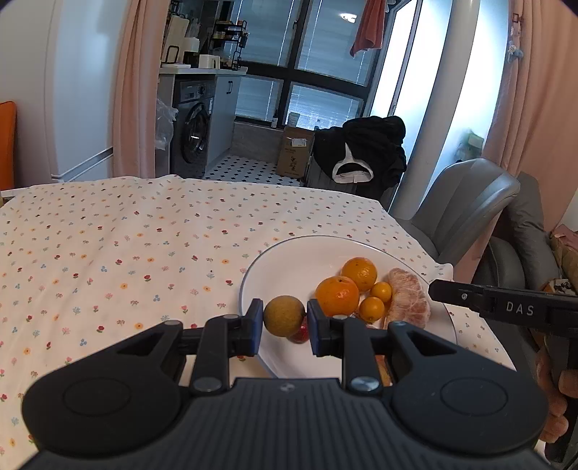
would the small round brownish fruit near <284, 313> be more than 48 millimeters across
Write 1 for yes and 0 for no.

0

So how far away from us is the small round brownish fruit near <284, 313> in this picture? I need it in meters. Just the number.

0.134

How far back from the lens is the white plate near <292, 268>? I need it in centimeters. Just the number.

26.2

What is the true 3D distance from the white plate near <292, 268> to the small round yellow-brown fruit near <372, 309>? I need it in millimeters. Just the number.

87

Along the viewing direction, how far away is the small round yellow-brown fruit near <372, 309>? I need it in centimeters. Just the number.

23.9

